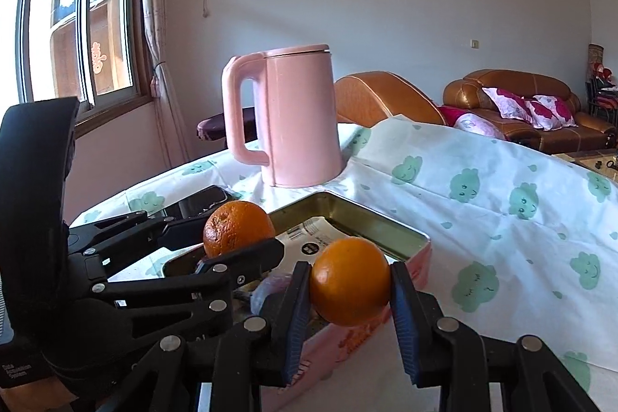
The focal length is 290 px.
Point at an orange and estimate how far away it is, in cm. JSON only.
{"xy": [350, 275], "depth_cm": 10.2}
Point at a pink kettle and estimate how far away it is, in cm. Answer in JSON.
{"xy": [299, 154], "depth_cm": 42.2}
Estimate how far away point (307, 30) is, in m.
2.08
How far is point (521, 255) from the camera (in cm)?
26.0
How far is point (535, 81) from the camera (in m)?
2.48
